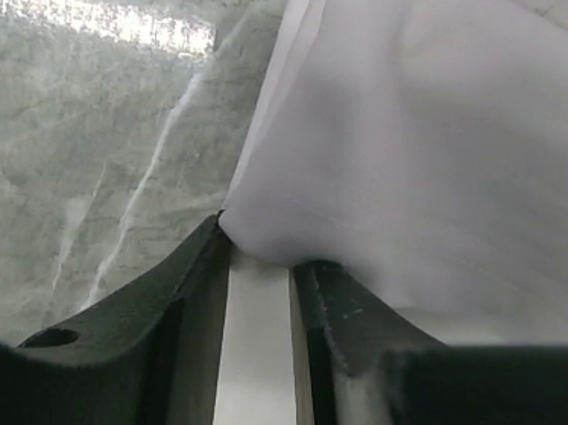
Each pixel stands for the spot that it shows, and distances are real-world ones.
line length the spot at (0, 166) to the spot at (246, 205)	0.066m
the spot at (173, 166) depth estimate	0.151m
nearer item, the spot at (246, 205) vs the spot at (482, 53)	the spot at (482, 53)
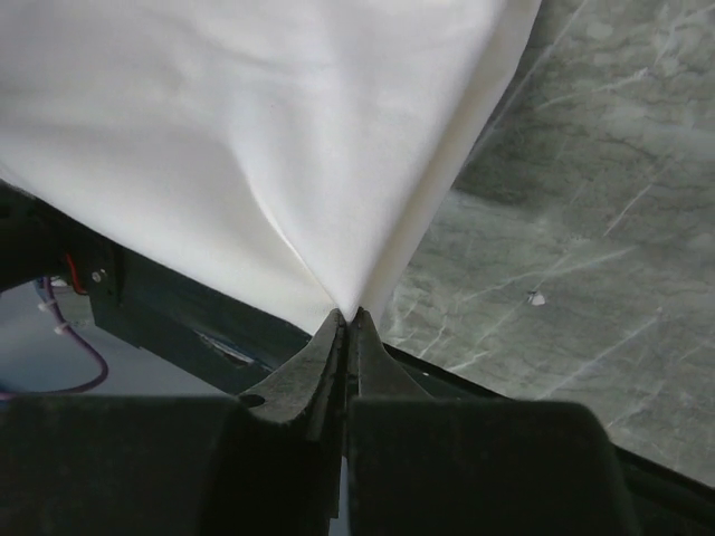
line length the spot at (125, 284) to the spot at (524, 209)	0.362m
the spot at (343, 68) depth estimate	0.192m
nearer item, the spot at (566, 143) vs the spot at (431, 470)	the spot at (431, 470)
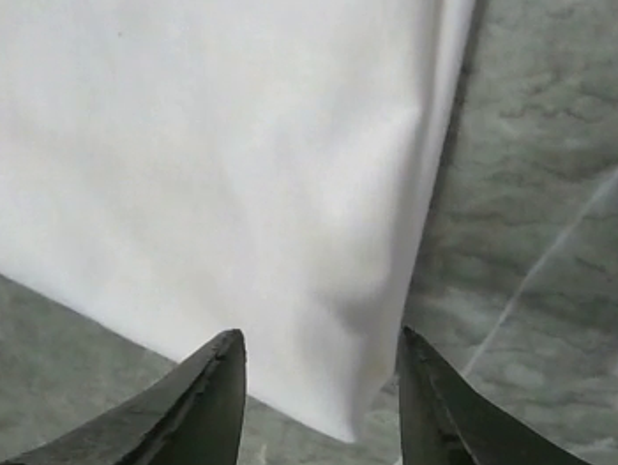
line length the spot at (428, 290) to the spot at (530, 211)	0.034m
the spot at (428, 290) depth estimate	0.173m
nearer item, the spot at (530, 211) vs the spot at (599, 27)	the spot at (599, 27)
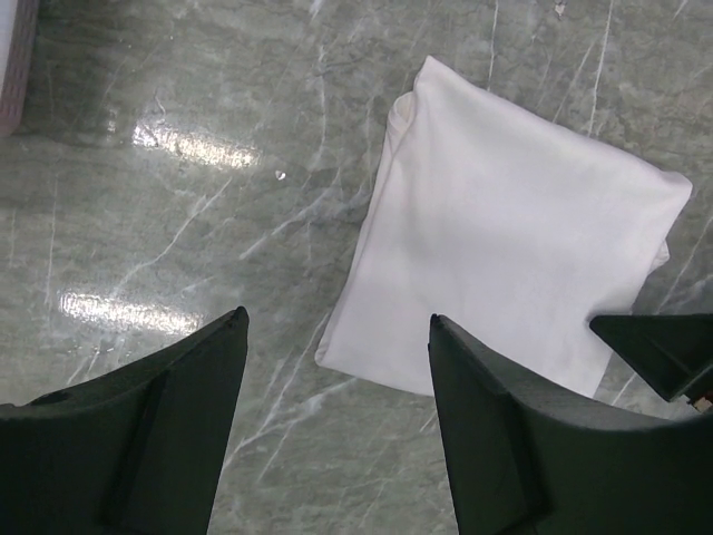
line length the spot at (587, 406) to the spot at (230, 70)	0.296m
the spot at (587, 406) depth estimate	0.074m
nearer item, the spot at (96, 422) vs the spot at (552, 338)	the spot at (96, 422)
